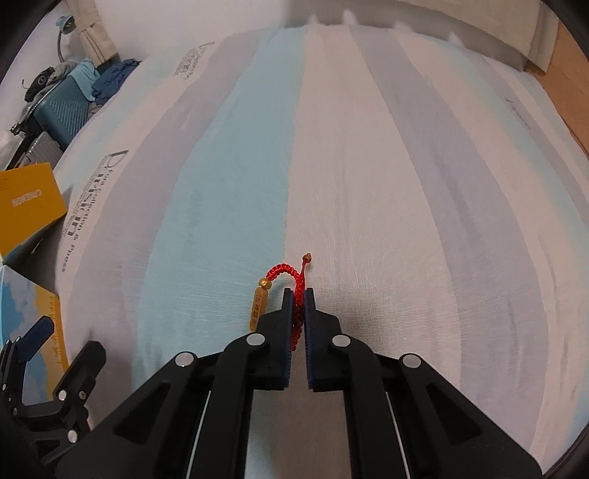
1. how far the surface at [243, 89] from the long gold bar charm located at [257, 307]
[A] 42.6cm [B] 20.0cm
A
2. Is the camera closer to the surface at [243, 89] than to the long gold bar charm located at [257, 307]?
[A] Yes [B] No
B
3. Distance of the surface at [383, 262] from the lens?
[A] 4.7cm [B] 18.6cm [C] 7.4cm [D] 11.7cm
B
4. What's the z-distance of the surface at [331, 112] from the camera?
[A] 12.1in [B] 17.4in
A
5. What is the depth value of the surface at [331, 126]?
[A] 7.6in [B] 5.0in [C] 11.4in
C
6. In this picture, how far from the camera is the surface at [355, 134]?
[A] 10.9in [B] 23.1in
A
